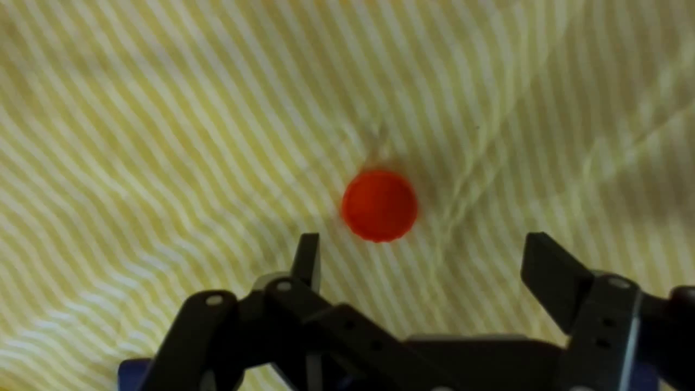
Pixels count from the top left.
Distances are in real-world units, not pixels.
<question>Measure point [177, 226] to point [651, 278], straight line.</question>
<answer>21.0 cm</answer>
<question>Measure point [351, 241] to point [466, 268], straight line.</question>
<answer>5.6 cm</answer>
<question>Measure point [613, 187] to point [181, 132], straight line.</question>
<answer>17.8 cm</answer>
